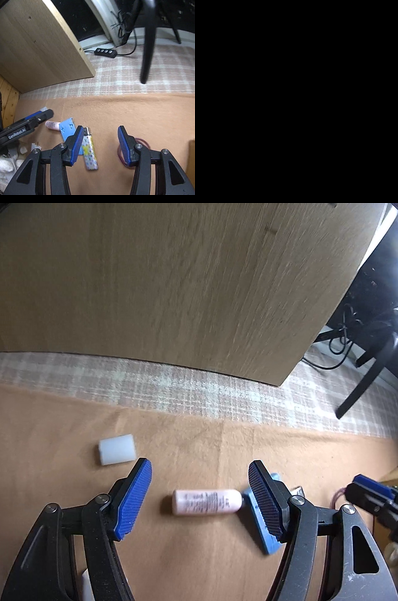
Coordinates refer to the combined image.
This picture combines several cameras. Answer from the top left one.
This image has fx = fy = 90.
Measured from the camera, the patterned lighter @ x=89, y=151 is 14.4 cm away.
From the look of it, pixel x=157, y=81 is 14.8 cm from the camera.
Looking at pixel x=113, y=35 and pixel x=26, y=68, the one further back is pixel x=26, y=68.
Between the patterned lighter @ x=89, y=151 and pixel x=157, y=81, the distance is 18.3 cm.
The camera depth at pixel x=99, y=172 is 12.7 cm.
The distance between the camera and pixel x=130, y=39 comes out to 20.9 cm.
